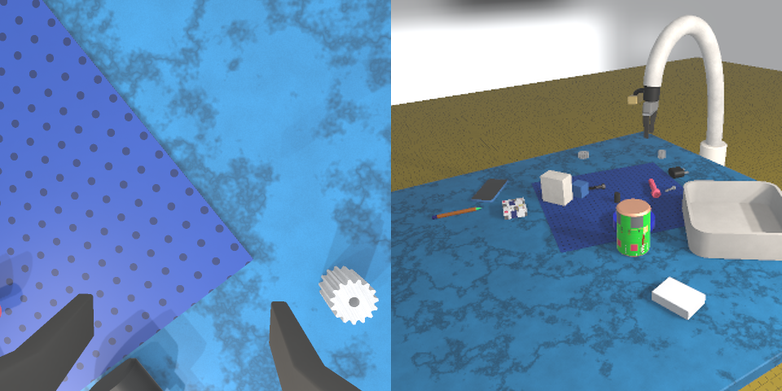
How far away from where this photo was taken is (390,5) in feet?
0.589

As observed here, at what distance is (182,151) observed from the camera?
0.658 feet

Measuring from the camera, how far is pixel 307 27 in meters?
0.186

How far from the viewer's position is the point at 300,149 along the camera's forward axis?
0.193 metres

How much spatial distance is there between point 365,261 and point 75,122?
7.86 inches

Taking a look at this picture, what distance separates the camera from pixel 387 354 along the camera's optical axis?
0.199m

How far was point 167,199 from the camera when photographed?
0.203 m

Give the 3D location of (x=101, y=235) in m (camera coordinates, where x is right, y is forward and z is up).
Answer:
(-0.061, 0.210, -0.026)

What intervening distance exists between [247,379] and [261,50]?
0.208 meters

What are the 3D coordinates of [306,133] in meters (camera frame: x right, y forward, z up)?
(0.067, 0.191, 0.037)

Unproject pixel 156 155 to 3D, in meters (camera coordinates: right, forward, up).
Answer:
(-0.024, 0.201, 0.025)

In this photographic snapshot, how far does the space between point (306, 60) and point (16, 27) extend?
0.586 ft

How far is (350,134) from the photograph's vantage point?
0.619ft

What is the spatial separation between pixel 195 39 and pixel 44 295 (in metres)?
0.191

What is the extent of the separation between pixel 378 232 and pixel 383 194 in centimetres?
2.3

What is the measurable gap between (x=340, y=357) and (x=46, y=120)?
24.0cm

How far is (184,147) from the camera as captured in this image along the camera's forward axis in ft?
0.657

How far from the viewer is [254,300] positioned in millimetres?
205
